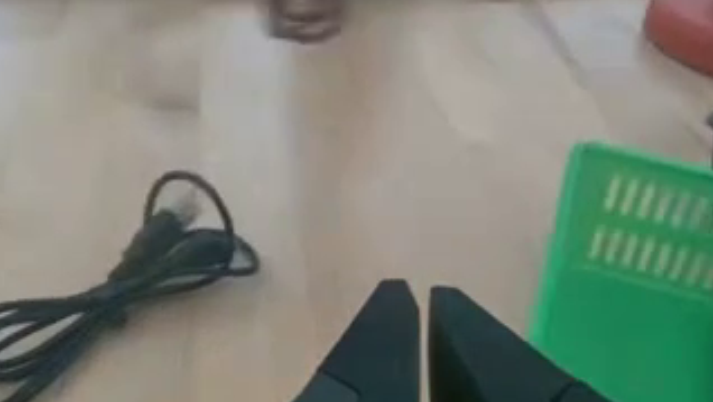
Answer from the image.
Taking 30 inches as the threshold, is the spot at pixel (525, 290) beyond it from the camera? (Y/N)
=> N
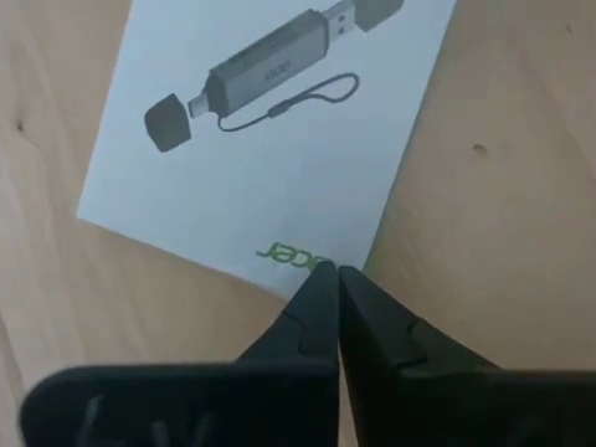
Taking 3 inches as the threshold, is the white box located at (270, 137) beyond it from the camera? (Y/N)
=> Y
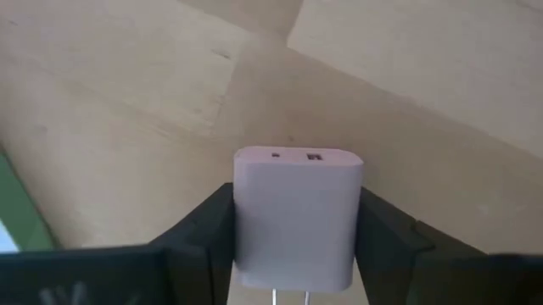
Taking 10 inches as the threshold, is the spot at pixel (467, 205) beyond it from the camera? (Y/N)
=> N
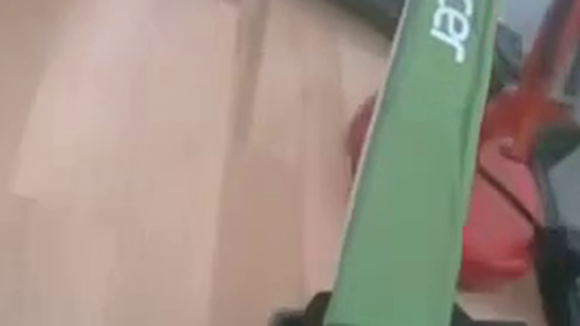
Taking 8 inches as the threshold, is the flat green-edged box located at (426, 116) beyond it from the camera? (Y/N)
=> N
